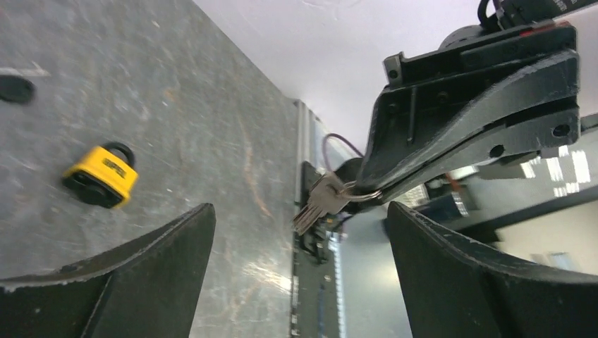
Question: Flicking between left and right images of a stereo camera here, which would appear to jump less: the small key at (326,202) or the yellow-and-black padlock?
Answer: The yellow-and-black padlock.

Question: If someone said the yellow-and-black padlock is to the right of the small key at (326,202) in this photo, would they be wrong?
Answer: Yes.

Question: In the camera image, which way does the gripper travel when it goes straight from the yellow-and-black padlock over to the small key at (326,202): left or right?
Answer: Right.

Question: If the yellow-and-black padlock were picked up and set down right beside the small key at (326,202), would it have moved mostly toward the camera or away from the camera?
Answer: Toward the camera.

